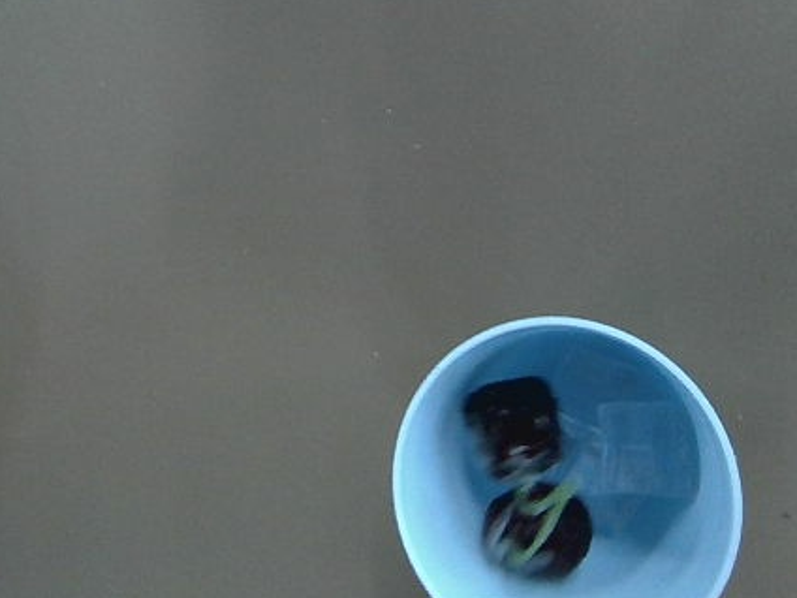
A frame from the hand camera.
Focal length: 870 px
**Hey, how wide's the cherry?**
Somewhere near 24 mm.

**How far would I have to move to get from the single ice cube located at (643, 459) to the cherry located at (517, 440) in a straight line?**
Around 35 mm, point to point.

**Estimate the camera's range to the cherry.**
The camera is 244 mm from the cherry.

